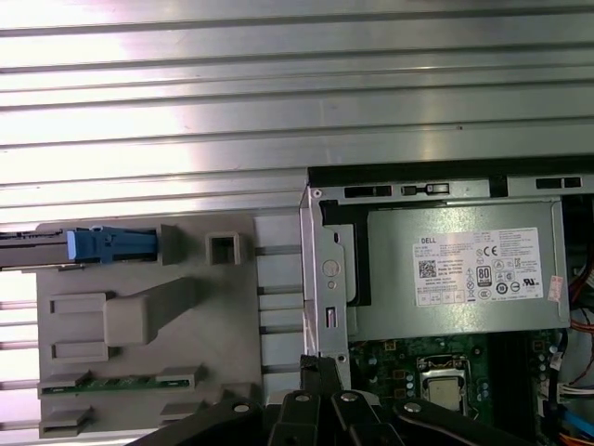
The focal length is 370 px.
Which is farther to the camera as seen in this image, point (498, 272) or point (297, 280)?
point (297, 280)

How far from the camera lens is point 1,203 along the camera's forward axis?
0.369m

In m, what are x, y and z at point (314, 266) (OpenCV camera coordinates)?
(0.009, 0.021, 0.202)

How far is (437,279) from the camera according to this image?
0.710 ft

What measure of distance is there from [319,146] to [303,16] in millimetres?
139

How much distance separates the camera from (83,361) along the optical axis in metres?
0.346

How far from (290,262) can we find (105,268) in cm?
18.3

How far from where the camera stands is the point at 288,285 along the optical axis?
1.220 feet

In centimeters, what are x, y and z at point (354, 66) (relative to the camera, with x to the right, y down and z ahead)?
(5.9, -16.8, 38.2)

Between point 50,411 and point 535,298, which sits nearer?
point 535,298

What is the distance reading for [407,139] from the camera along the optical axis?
1.249 ft

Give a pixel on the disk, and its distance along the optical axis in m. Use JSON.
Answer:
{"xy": [103, 246], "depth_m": 0.236}

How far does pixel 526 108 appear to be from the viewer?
0.385 metres

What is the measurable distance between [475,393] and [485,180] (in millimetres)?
244

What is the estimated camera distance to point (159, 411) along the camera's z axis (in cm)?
35.7

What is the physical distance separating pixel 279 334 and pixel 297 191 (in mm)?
145

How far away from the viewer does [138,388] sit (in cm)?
33.5

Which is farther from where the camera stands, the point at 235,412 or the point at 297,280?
the point at 297,280
